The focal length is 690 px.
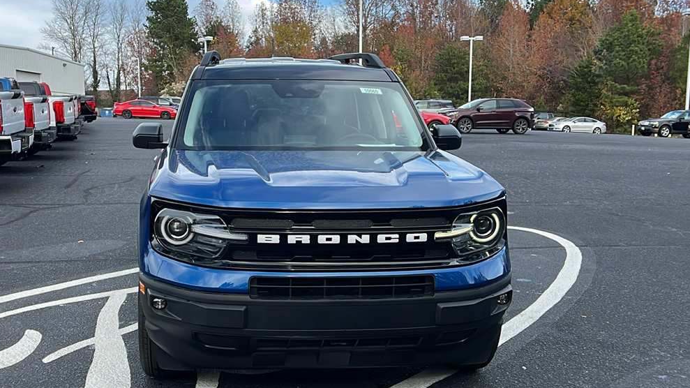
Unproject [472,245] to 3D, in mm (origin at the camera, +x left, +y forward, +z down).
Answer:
(-604, 3319, 247)

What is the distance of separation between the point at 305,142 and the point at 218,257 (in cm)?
152

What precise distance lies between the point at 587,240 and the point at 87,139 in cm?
1959

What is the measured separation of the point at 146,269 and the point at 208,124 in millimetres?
1571

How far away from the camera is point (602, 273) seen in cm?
650

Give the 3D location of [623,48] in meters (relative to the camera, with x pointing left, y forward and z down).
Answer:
(-22.78, 59.28, -11.86)

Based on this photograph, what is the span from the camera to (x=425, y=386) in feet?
12.6

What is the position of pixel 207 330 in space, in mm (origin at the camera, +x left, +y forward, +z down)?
(607, 2981, 601)

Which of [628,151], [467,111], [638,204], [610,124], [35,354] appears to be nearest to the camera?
[35,354]

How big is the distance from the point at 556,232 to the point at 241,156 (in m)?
5.60

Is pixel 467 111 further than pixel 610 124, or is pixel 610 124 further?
pixel 610 124

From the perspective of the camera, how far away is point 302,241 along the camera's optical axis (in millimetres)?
3038

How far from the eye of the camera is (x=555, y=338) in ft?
15.4

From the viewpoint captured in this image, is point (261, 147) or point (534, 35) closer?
point (261, 147)

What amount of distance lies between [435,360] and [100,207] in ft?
25.1

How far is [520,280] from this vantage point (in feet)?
20.4

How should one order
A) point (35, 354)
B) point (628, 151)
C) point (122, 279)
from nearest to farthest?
point (35, 354)
point (122, 279)
point (628, 151)

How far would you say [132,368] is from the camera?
3958 mm

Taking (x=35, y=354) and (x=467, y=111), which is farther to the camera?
(x=467, y=111)

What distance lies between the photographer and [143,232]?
3.26 meters

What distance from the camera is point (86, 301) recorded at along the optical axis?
524cm

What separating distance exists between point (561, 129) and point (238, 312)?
50.9 meters

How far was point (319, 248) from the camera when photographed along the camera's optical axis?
120 inches
